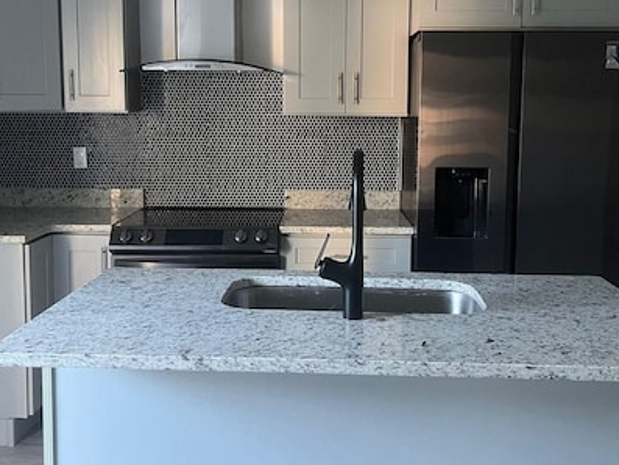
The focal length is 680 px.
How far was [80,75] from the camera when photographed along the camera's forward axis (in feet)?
11.0

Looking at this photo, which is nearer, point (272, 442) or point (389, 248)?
point (272, 442)

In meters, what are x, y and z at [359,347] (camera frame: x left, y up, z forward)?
(-0.11, -0.25, 1.51)

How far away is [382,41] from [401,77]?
0.66ft

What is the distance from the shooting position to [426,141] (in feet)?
10.0

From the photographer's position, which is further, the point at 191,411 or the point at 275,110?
the point at 275,110

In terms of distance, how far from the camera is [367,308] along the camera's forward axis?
2.06 metres

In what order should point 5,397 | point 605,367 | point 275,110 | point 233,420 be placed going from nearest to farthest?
point 605,367 < point 233,420 < point 5,397 < point 275,110

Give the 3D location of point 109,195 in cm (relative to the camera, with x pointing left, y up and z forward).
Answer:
(111, 21, 379)

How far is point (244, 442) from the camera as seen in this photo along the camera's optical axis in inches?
67.4

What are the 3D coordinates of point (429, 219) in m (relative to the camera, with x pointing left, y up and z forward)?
(-0.55, 0.06, 3.13)

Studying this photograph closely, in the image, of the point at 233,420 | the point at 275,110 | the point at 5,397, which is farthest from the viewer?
the point at 275,110

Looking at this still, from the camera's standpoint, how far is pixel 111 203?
3.80 meters

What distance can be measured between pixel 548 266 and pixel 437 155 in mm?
720

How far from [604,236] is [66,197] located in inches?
110

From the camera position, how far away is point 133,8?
3.50 m

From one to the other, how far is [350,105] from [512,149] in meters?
0.85

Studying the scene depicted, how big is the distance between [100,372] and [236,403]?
0.35 meters

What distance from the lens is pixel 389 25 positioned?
3.34 meters

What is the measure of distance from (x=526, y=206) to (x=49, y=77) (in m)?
2.37

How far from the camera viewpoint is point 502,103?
301 cm

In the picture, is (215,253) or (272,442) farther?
(215,253)

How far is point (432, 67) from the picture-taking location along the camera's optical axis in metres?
3.02
